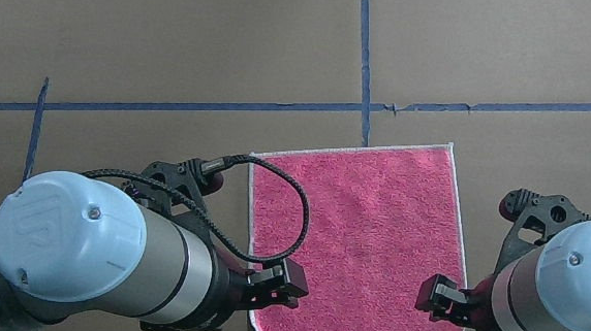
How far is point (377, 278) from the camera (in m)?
0.815
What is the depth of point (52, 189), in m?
0.424
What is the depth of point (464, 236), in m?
0.841
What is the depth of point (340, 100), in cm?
90.2
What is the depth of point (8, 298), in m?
0.454
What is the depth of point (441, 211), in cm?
84.8
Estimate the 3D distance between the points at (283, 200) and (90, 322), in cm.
25.1
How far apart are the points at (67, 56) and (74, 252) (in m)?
0.597
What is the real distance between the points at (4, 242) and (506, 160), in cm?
59.1
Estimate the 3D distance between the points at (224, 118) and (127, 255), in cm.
47.7
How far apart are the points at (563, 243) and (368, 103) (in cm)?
47.3
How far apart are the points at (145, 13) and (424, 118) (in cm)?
39.0
